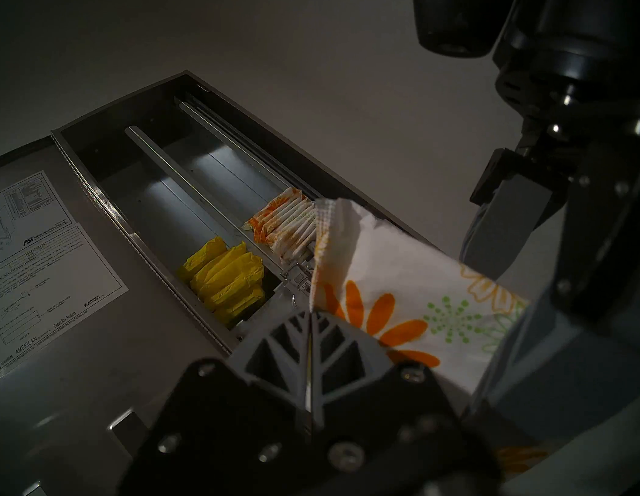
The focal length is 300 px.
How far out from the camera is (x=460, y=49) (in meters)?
0.090

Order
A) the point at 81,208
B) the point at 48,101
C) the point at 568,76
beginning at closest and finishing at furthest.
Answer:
1. the point at 568,76
2. the point at 81,208
3. the point at 48,101

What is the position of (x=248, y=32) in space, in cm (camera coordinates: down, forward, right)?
(-56.7, 69.6, -18.6)

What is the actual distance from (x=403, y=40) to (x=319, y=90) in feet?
0.746

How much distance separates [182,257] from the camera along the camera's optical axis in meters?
0.456

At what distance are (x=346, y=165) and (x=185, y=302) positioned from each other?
0.380 meters

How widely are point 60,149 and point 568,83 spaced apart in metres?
0.603

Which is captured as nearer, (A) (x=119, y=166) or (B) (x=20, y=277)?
(B) (x=20, y=277)

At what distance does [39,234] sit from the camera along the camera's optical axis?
32.4cm

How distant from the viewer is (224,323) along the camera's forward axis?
0.345m

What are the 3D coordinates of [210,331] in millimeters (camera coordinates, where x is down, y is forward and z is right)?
(93, 319, -120)

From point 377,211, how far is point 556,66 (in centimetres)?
37.7

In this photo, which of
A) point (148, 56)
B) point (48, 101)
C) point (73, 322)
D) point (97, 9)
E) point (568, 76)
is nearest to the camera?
point (568, 76)

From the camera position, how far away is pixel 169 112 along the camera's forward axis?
555mm

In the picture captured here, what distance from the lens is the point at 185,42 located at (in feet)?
2.309

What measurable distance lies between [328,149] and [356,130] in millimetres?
101

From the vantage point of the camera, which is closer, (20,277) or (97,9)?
(20,277)

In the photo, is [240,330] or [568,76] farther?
[240,330]

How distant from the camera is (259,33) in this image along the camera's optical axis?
0.680 m

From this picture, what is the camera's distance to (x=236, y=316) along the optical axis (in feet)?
1.167

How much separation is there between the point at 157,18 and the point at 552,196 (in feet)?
3.694

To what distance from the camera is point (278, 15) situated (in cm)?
62.7

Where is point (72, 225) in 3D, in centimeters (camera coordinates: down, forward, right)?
(-2.8, 34.9, -33.3)
